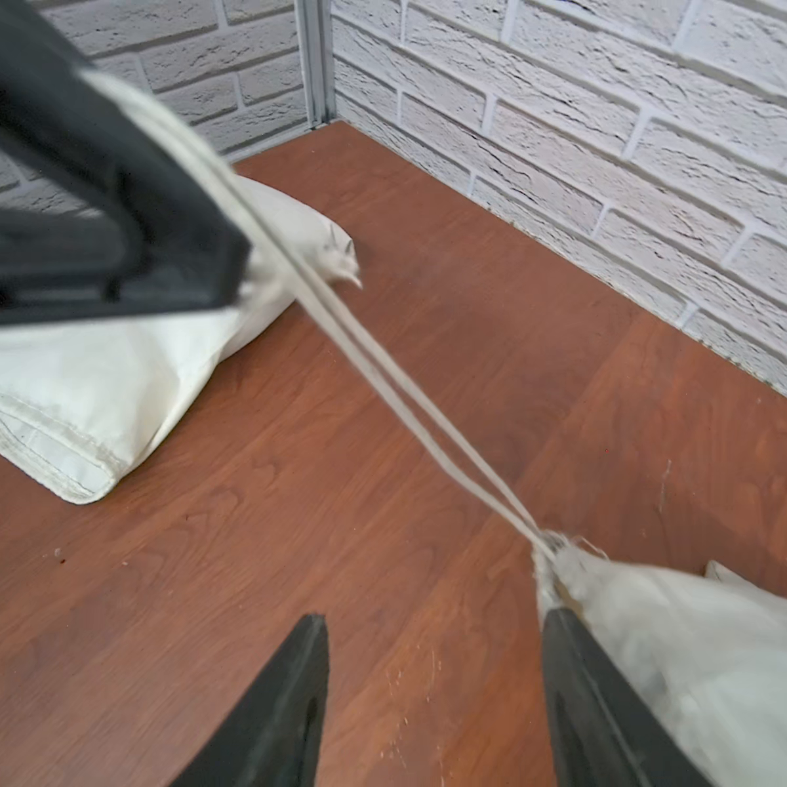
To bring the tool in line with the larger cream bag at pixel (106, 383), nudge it left.
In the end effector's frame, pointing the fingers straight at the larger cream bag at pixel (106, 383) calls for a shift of 25.3 cm to the left and 5.9 cm down.
